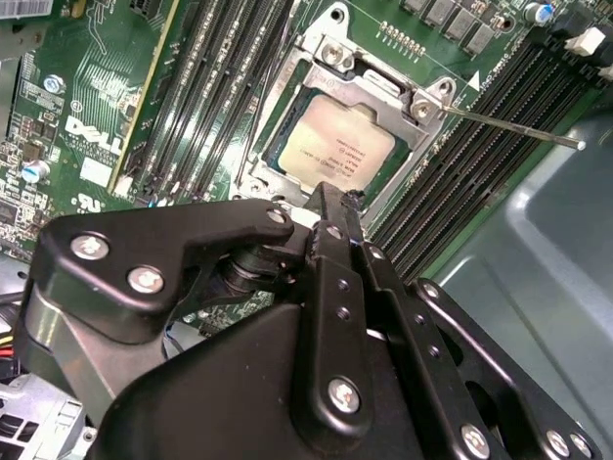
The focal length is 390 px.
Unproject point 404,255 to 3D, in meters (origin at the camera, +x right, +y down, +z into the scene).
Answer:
(0.053, 0.014, 0.212)

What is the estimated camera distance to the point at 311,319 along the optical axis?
7.9cm

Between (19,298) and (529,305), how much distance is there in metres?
0.253

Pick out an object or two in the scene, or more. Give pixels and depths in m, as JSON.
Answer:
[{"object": "thin metal locking lever", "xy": [509, 127], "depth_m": 0.131}, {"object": "cpu cover", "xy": [383, 89], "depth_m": 0.163}]

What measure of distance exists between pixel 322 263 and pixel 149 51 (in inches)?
4.92

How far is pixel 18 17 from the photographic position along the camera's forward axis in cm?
11.4

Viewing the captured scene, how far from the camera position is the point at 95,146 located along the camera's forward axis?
18.0cm

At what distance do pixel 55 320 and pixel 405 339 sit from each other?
0.228 feet

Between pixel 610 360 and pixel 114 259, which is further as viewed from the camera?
pixel 610 360

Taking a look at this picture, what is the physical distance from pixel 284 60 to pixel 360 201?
2.64 inches

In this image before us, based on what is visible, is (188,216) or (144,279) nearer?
(144,279)

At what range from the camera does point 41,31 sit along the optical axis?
13.4 centimetres

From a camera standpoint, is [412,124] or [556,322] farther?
[412,124]

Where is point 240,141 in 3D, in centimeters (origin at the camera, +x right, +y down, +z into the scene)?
(-3.0, -4.1, 17.8)

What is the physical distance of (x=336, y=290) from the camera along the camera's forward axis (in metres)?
0.090

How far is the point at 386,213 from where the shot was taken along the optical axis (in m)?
0.199

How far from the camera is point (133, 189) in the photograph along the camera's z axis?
17.6 centimetres

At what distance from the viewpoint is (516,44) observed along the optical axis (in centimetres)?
16.0
